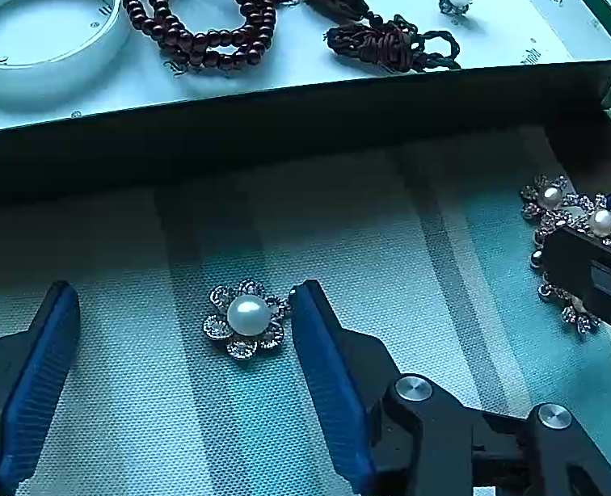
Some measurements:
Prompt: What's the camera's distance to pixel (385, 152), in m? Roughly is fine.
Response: ~0.16 m

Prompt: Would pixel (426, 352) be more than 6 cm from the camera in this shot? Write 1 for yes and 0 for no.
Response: 1

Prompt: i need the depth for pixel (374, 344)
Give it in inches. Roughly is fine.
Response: ~4 in

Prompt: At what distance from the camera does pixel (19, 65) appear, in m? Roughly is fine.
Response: ~0.13 m

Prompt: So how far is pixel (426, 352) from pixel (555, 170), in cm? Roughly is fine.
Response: ~9 cm

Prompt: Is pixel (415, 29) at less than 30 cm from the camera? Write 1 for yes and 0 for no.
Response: 1

